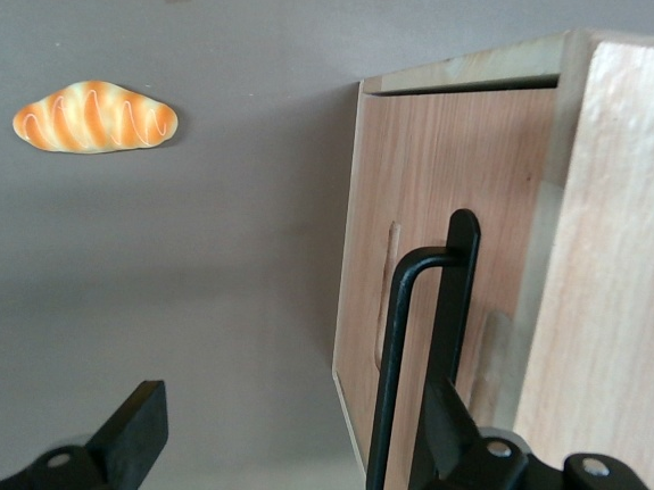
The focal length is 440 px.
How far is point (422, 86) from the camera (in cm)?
27.4
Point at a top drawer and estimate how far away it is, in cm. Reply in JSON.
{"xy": [495, 206], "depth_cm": 19.8}
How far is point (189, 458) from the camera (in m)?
0.53
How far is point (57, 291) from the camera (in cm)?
45.2
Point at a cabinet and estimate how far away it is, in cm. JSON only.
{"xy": [624, 263], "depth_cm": 15.9}
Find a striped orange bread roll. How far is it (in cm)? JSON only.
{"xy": [93, 118], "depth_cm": 38.3}
